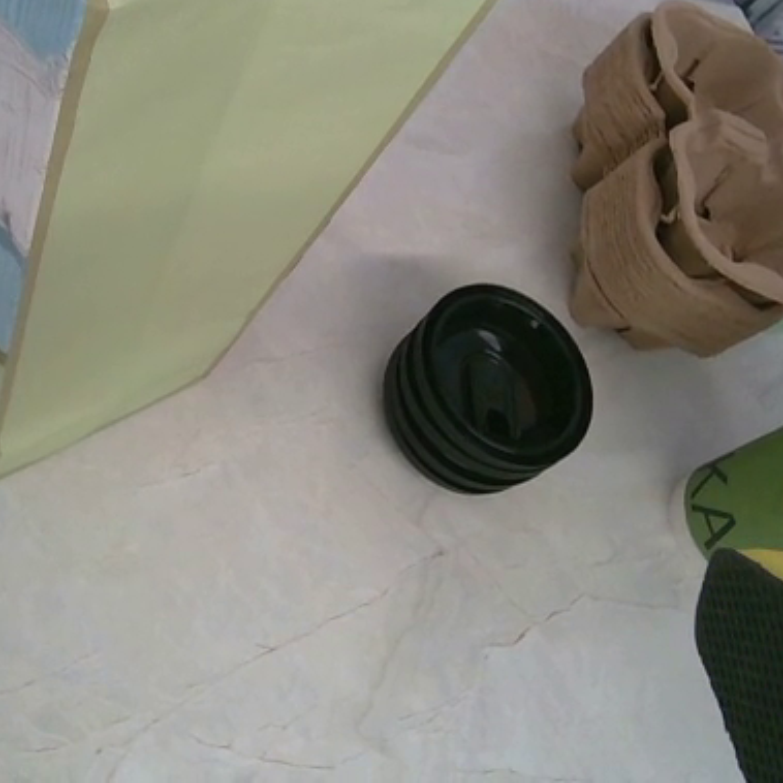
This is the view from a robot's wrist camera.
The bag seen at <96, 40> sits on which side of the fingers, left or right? Left
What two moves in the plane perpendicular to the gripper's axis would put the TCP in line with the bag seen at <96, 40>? 2.8cm to the left / 5.4cm up
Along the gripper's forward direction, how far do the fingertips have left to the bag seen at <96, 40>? Roughly 4.8cm
